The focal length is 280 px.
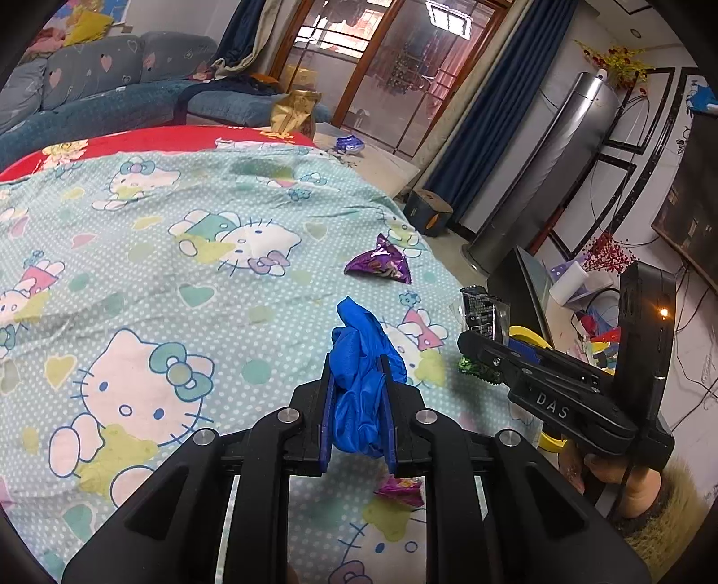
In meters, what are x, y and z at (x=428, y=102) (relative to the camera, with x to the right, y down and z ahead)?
(0.616, -1.655, 1.899)

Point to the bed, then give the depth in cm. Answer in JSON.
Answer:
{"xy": [135, 279], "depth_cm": 16.6}

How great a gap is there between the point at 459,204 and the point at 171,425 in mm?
2264

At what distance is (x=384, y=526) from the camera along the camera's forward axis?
12.5 cm

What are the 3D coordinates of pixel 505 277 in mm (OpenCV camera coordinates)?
(758, -87, 1266)

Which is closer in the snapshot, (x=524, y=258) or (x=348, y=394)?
(x=348, y=394)

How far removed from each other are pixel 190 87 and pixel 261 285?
2163 millimetres

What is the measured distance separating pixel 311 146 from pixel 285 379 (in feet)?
1.788

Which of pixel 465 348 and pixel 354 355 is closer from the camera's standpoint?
pixel 354 355

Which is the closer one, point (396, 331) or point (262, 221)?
point (396, 331)

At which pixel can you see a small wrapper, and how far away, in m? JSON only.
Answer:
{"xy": [402, 488], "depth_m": 0.129}

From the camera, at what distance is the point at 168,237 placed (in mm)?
208

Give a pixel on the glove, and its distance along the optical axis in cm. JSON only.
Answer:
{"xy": [364, 373], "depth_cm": 10.3}

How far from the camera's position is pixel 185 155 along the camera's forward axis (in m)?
0.282

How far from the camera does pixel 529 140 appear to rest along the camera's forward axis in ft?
5.201

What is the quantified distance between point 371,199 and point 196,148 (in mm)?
321

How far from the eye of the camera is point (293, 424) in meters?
0.069

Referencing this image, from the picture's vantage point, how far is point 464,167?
1.788 meters

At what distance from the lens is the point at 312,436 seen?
6.7 centimetres

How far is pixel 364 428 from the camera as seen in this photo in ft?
0.282
